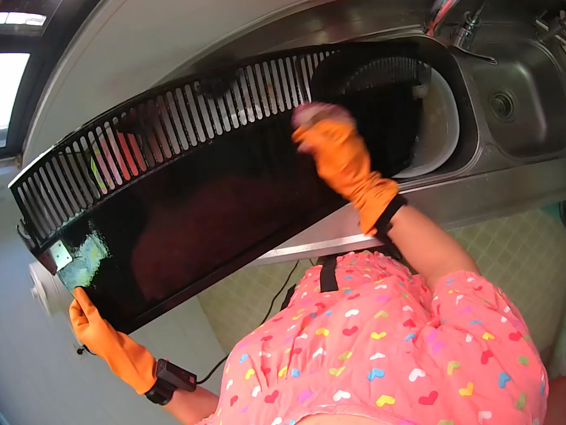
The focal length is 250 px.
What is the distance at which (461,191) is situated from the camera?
0.440 metres

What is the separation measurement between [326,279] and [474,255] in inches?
45.22

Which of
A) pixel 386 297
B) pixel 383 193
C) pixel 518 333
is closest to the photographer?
pixel 518 333

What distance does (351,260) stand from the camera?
20.29 inches

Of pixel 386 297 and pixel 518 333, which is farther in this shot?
pixel 386 297

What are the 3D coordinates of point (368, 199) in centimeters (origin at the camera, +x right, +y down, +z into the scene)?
(13.8, -2.2, 39.3)

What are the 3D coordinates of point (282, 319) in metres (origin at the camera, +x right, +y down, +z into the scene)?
(-0.004, 0.146, 0.326)

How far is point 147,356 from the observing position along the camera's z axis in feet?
0.981

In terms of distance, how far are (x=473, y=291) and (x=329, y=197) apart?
1.071 ft

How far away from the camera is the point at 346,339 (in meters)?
0.222

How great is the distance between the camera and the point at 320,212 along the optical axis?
19.45 inches

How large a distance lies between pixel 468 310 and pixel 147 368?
1.403 feet

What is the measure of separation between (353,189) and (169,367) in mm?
412

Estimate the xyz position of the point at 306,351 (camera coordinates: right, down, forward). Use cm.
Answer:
(1.9, 13.9, 22.5)

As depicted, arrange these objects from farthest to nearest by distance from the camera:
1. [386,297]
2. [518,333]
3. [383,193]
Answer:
1. [383,193]
2. [386,297]
3. [518,333]

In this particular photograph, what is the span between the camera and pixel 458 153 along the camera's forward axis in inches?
18.60

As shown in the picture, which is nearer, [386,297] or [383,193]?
[386,297]

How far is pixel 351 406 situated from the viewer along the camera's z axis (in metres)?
0.153

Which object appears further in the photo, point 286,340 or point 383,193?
point 383,193

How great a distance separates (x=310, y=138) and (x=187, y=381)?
430 millimetres

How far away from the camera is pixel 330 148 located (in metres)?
0.378

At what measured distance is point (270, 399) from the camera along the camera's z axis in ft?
0.629

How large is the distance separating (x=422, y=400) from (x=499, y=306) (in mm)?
146
